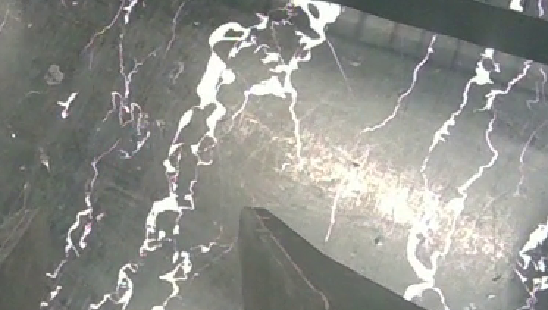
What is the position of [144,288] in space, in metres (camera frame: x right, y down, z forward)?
(-0.070, 0.072, 0.336)

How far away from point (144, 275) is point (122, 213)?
35 millimetres

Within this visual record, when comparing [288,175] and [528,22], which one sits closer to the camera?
[528,22]

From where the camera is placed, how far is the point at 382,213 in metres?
0.346

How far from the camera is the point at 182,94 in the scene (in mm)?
352

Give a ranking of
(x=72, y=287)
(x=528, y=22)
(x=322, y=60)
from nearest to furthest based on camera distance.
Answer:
(x=528, y=22) < (x=72, y=287) < (x=322, y=60)

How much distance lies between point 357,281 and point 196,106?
260mm

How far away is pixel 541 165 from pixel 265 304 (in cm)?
26.9

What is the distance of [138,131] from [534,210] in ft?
0.677

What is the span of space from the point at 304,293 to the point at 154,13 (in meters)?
0.293

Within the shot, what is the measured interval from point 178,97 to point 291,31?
0.072m

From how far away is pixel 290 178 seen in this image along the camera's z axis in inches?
13.67

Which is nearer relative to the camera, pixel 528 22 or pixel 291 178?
pixel 528 22

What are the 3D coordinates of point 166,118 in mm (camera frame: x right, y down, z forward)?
(-60, -20, 350)

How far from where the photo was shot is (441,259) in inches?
13.51

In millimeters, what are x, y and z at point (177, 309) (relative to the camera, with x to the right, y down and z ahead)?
(-52, 82, 335)

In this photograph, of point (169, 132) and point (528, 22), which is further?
point (169, 132)

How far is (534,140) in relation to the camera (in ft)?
1.159

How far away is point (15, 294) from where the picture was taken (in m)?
0.108

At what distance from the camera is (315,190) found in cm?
34.7

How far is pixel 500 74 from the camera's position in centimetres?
35.8

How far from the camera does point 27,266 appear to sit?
4.65 inches

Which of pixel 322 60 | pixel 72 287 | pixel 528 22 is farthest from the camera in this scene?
pixel 322 60
